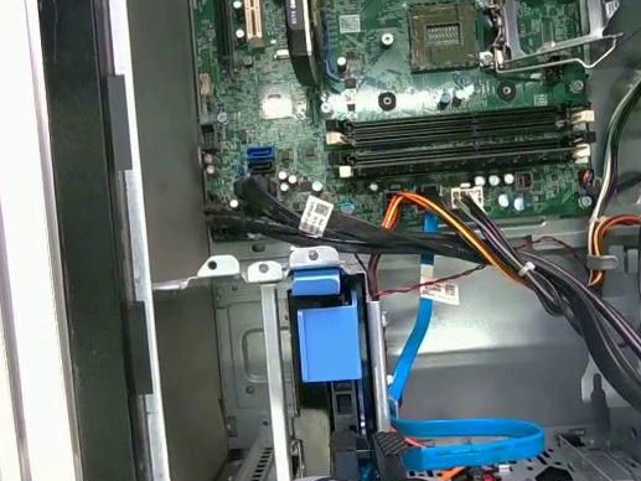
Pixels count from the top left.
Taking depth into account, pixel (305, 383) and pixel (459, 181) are 18.0 cm apart.
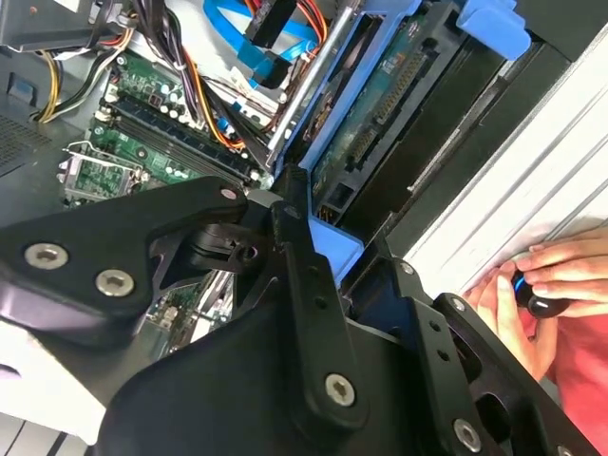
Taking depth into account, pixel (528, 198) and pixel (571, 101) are 10.2 cm apart.
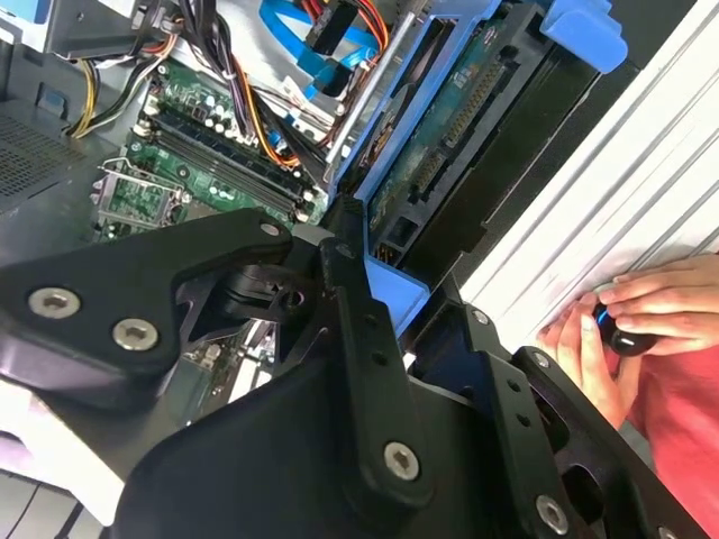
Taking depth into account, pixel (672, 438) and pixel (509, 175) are 62.8 cm apart.
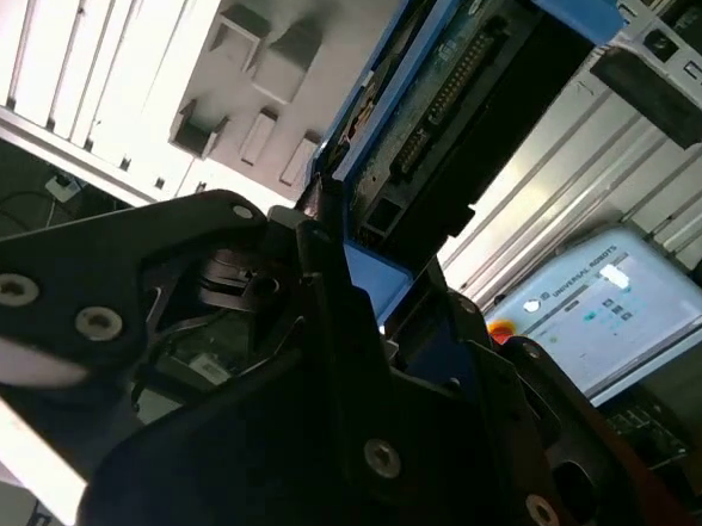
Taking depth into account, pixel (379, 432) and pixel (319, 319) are 2.4 cm apart.
